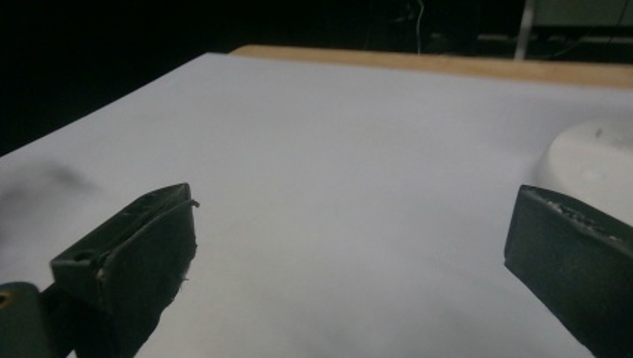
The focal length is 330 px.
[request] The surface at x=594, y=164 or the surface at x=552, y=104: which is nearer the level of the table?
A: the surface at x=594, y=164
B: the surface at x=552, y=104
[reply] B
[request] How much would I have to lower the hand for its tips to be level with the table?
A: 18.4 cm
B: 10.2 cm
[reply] B
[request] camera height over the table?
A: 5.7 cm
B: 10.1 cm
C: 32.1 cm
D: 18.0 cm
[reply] D
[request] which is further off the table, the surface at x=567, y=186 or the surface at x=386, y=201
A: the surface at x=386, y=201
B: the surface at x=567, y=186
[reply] B
